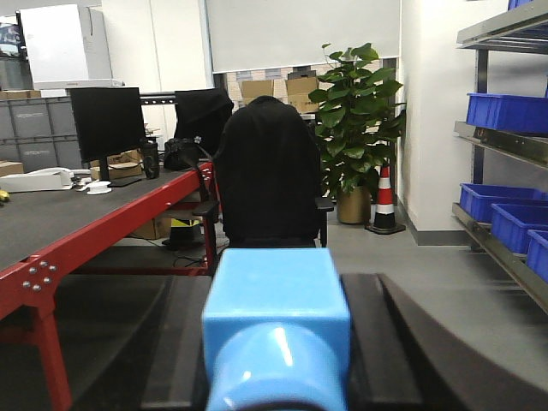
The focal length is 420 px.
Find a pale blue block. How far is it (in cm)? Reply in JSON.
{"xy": [276, 296], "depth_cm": 8.8}
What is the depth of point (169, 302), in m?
0.095
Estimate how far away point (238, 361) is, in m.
0.076
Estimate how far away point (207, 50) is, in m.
3.464
